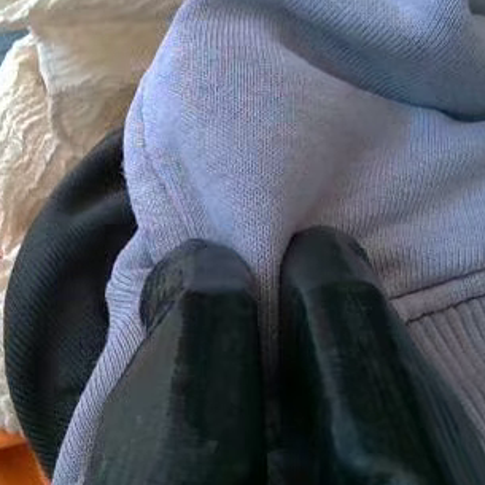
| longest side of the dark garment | 53mm. |
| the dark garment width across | 18mm. |
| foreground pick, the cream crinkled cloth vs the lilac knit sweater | The lilac knit sweater. |
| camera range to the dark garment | 107mm. |
